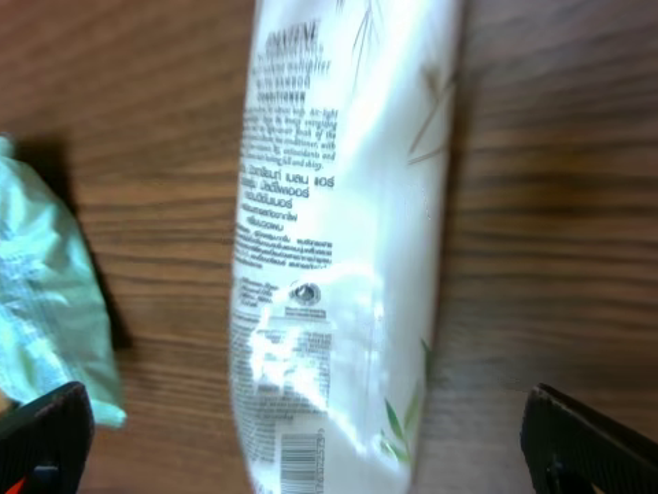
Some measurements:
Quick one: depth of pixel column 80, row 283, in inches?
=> 7.4in
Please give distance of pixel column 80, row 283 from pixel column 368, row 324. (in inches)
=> 5.4in
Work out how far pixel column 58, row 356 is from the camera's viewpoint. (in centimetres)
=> 17.6cm
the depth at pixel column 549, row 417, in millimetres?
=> 87mm
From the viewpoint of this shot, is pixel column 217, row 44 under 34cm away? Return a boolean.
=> true
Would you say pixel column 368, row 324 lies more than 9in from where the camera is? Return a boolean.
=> false
